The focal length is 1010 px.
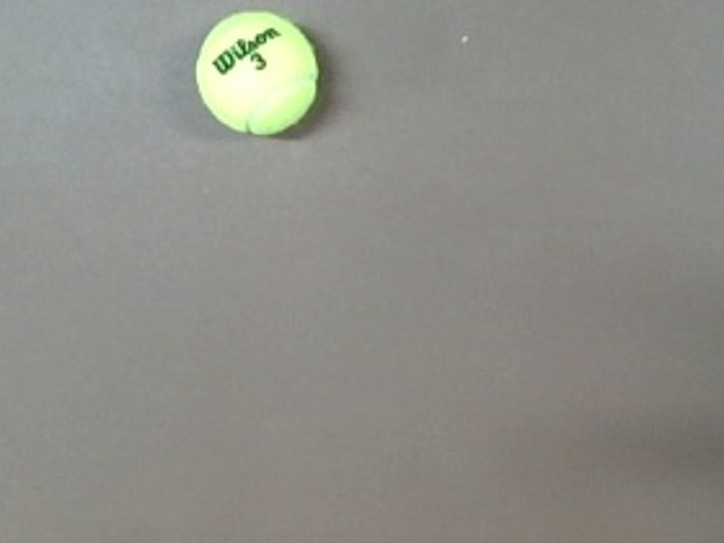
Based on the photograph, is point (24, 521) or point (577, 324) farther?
point (24, 521)

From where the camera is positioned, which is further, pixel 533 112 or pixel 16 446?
pixel 16 446

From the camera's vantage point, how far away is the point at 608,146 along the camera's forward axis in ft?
2.024

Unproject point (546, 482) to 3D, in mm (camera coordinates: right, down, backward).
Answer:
(121, 138, -643)

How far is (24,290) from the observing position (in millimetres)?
655

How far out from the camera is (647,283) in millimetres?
624

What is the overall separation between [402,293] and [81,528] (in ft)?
0.884

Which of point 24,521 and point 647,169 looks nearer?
point 647,169

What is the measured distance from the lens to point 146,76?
2.078 ft

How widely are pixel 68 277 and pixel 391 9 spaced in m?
0.264

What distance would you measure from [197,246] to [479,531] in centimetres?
26.1

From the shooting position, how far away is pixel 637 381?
2.073ft

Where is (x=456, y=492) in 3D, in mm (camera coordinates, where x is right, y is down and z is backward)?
(62, 146, -649)

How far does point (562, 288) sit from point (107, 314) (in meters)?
0.291

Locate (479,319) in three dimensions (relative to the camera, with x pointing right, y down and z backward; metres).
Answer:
(0.075, 0.031, -0.635)

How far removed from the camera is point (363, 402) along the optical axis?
0.647 m

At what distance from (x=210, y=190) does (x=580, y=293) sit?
24.1 centimetres

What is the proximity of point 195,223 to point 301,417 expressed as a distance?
0.141 meters

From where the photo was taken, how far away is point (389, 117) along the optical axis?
0.625 metres

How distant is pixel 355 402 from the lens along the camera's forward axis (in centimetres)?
64.7

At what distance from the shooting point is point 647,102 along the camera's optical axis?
613 mm
